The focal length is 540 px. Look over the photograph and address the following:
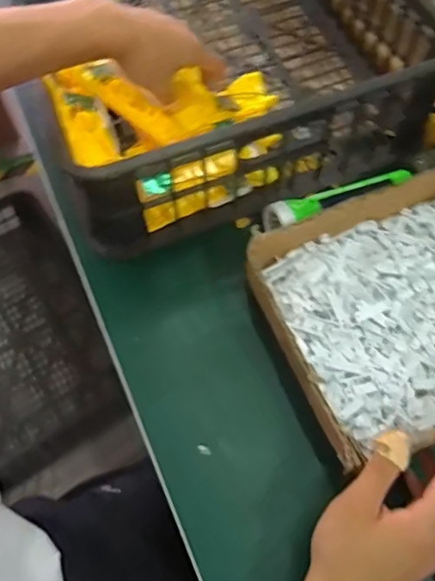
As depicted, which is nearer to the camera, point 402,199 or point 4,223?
point 402,199

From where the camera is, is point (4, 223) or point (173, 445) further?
point (4, 223)

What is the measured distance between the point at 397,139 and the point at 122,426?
852 millimetres

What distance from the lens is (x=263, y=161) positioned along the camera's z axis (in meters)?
0.515

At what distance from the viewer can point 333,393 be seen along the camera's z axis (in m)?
0.465

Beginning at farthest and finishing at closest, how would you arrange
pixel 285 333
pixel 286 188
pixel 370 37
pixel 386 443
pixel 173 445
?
1. pixel 370 37
2. pixel 286 188
3. pixel 173 445
4. pixel 285 333
5. pixel 386 443

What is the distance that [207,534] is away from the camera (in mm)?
473

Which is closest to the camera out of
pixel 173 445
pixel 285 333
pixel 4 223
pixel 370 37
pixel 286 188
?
pixel 285 333

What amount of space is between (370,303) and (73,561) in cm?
40.4

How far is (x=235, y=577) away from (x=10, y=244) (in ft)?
3.876

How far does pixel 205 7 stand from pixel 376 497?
639 millimetres

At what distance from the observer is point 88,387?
1.283 metres

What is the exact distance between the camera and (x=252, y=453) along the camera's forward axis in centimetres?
49.0

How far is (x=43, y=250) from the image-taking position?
56.01 inches

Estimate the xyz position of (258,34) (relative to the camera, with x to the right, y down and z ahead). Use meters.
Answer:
(0.054, -0.334, 0.687)

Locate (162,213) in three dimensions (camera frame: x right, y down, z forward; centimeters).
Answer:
(-5.4, -8.0, 55.1)

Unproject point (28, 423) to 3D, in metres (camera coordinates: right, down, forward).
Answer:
(-0.420, 0.297, 1.257)

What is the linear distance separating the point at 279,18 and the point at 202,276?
391 millimetres

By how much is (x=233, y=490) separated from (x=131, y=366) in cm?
15.1

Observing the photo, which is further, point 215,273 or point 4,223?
point 4,223

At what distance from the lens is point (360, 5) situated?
2.052ft

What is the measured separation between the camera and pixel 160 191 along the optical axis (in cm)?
51.1

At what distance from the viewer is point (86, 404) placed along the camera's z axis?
1266mm
